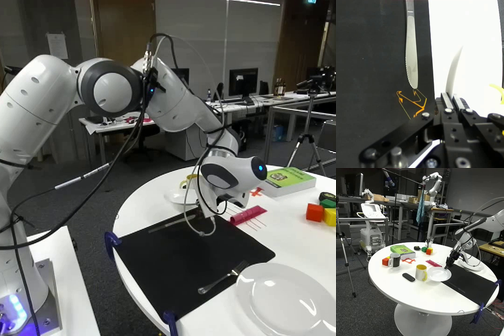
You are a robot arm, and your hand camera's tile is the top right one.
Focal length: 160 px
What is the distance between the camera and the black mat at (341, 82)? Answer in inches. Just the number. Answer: 5.9
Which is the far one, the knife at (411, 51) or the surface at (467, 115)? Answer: knife at (411, 51)
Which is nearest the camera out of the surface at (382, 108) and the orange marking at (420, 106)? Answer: surface at (382, 108)
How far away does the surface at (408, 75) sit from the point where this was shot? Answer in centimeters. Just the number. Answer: 21.7
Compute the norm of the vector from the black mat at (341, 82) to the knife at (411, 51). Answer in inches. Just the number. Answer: 3.9
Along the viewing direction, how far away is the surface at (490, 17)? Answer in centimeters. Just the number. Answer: 39.5
